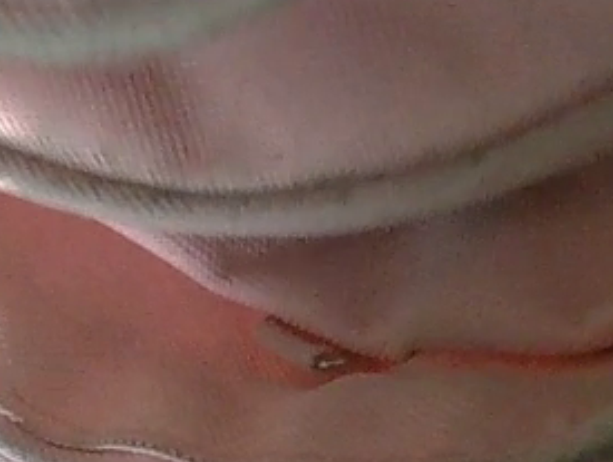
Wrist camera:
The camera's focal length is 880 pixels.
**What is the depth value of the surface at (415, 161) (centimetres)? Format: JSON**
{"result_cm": 10}

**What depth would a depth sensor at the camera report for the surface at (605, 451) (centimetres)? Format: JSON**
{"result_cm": 8}

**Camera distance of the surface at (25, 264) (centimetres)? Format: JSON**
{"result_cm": 11}

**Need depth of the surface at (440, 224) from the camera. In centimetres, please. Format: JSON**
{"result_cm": 10}

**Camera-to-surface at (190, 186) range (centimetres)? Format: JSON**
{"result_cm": 10}

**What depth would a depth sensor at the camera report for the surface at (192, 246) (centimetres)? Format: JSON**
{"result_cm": 11}

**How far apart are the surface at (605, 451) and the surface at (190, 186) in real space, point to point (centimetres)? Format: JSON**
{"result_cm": 5}

